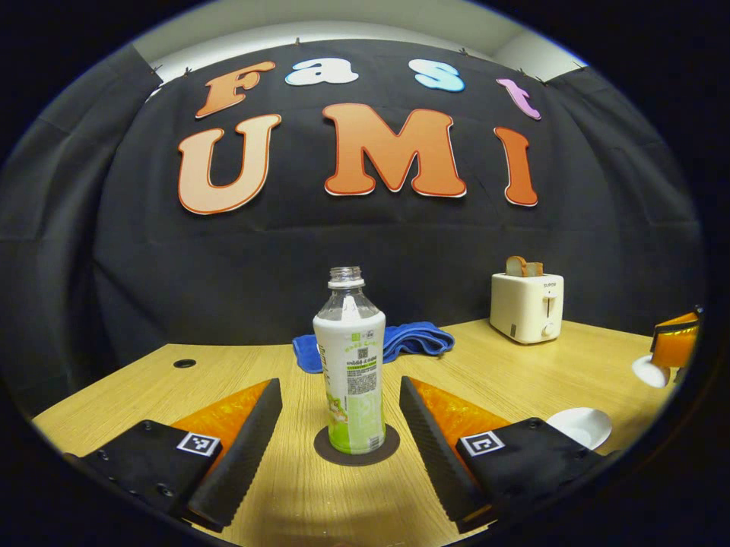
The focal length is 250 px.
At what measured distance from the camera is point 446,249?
586 millimetres

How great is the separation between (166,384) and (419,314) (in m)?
0.599

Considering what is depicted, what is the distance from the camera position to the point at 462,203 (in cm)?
57.3

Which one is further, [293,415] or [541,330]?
[541,330]

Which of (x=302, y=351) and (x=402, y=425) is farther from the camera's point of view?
(x=302, y=351)

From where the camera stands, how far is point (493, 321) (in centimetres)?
58.5

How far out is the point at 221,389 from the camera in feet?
1.003

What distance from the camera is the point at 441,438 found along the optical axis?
3.06 inches

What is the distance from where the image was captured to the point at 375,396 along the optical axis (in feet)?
0.561

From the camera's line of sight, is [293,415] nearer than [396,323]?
Yes

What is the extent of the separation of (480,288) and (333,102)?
714 millimetres

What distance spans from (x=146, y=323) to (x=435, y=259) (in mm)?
826

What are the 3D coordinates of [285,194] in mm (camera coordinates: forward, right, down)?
(498, -174, -204)

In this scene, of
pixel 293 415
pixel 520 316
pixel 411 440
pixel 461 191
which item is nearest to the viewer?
pixel 411 440

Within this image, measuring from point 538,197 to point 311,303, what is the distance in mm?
777

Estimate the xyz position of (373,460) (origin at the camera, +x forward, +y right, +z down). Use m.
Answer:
(0.165, 0.015, 0.201)

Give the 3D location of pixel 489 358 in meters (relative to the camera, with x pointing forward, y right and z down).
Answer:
(0.405, 0.247, 0.184)

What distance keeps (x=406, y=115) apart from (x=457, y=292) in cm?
56.9

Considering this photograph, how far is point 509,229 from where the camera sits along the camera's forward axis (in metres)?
0.607

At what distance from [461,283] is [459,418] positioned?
0.566 metres

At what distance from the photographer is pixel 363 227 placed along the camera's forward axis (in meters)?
0.532

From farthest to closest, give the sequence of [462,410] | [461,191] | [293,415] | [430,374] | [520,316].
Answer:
[461,191] → [520,316] → [430,374] → [293,415] → [462,410]

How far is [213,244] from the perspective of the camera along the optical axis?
486mm
